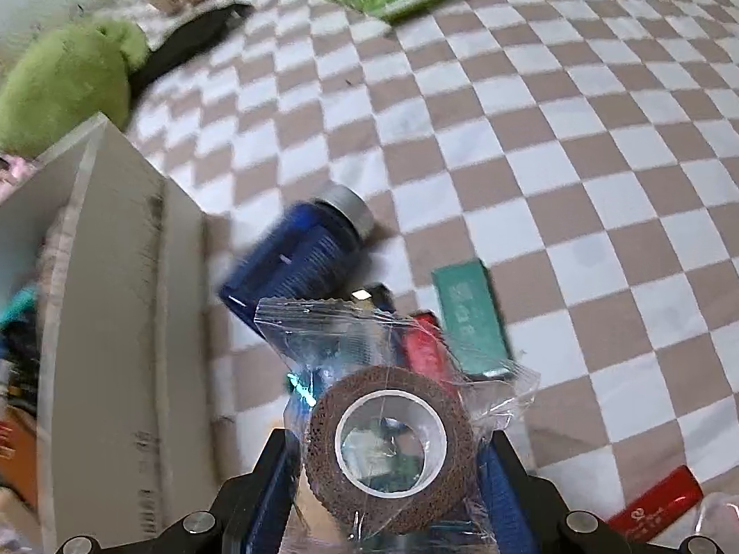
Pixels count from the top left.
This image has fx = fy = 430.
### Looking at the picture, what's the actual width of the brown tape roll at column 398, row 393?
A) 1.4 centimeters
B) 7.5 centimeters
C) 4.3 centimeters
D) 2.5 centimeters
C) 4.3 centimeters

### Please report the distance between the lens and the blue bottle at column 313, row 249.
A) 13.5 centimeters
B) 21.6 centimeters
B) 21.6 centimeters

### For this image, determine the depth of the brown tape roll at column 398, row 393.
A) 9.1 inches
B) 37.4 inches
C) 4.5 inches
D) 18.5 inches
C) 4.5 inches

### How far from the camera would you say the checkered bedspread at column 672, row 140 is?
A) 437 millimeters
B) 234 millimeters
B) 234 millimeters

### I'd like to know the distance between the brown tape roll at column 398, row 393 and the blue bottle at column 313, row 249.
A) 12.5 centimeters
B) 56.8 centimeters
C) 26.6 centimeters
A) 12.5 centimeters

